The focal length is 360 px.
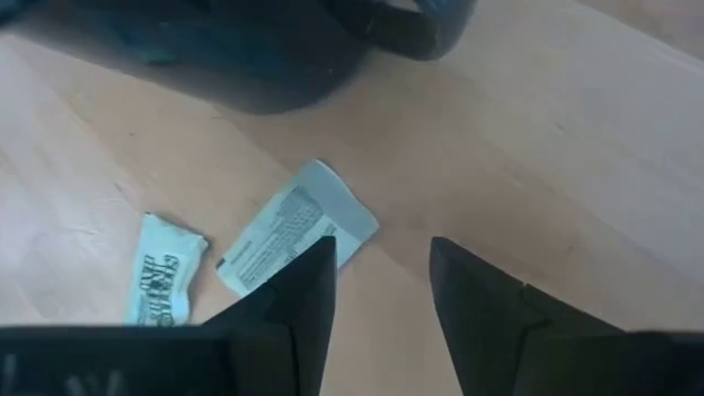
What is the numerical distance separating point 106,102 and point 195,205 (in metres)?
0.079

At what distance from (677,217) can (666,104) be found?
2.9 centimetres

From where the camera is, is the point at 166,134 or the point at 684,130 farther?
the point at 166,134

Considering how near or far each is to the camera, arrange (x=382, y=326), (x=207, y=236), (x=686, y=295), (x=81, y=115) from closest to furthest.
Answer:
(x=686, y=295) < (x=382, y=326) < (x=207, y=236) < (x=81, y=115)

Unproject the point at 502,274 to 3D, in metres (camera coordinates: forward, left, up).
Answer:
(0.077, -0.032, -0.016)

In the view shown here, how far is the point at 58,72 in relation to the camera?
0.191 m

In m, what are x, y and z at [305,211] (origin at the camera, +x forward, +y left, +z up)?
(0.129, 0.017, -0.005)

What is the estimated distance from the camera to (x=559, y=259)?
9.8 centimetres

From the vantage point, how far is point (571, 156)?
0.098 metres

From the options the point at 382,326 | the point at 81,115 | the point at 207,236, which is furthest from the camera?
the point at 81,115

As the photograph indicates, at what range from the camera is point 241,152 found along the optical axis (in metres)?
0.142

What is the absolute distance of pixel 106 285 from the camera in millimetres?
169

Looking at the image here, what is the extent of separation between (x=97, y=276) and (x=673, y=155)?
225mm

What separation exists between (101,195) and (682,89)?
223 millimetres

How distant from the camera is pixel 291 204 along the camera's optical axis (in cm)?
13.1

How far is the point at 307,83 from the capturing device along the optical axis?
0.118 metres

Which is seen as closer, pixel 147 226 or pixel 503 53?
pixel 503 53

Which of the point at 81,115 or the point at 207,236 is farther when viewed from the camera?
the point at 81,115

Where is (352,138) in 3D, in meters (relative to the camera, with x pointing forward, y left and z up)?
(0.124, 0.000, 0.020)

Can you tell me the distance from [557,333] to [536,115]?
6.8cm

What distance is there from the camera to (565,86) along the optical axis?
0.099 m

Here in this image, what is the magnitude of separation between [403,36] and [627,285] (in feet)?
0.295

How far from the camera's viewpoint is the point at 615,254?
9.3 cm
